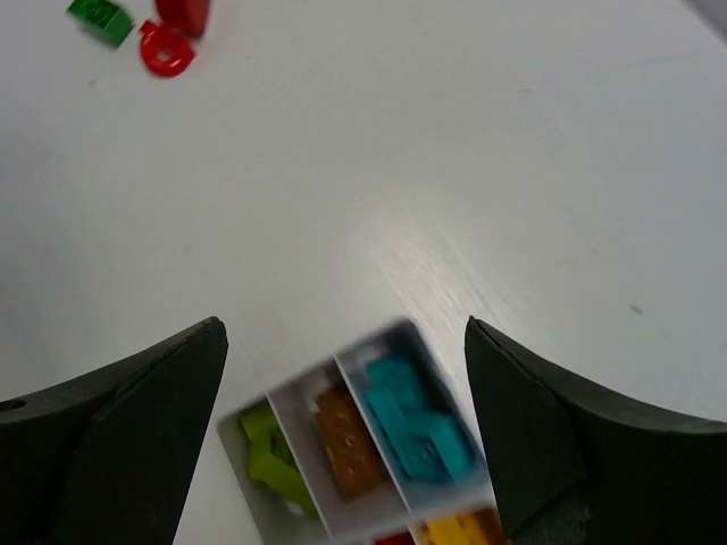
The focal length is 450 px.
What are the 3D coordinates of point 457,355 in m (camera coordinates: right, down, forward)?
(0.075, 0.062, 0.357)

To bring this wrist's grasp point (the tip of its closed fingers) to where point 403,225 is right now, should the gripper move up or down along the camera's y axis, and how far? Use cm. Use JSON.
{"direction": "up", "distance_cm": 6.2}

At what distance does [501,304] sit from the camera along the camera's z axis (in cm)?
36.2

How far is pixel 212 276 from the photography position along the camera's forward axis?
15.09 inches

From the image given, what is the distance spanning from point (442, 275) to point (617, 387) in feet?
0.53

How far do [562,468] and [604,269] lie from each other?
0.33 metres

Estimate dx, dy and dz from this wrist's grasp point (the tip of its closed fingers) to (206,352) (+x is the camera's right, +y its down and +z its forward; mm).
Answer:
(-40, 5, -19)

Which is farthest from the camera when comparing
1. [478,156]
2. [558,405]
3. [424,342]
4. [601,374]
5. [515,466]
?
[478,156]

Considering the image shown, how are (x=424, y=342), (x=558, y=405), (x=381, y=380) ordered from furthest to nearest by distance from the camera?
(x=381, y=380) > (x=424, y=342) > (x=558, y=405)

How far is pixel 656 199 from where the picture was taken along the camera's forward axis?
1.209 feet

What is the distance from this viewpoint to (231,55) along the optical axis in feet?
1.39

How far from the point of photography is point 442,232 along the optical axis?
1.235 feet

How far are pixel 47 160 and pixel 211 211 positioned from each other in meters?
0.17

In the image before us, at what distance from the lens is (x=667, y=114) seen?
0.38 m

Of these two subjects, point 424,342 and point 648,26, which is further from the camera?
point 648,26

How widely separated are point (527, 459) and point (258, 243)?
32.6 cm

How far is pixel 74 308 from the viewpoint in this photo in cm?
38.7

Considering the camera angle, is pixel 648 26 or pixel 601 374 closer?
pixel 601 374

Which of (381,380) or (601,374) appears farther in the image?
(601,374)

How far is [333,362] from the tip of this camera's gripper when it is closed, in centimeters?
11.9

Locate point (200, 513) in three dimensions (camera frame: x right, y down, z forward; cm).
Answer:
(-12.9, 18.6, 34.8)

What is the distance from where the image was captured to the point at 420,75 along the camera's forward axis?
40.4 cm

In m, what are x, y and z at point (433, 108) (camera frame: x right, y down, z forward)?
(0.062, -0.153, 0.398)

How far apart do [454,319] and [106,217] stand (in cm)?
32.3

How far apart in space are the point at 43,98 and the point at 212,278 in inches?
10.12

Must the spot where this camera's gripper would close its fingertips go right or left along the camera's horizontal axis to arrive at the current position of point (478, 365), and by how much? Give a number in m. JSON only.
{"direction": "right", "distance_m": 0.041}

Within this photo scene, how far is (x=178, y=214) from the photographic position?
0.40 meters
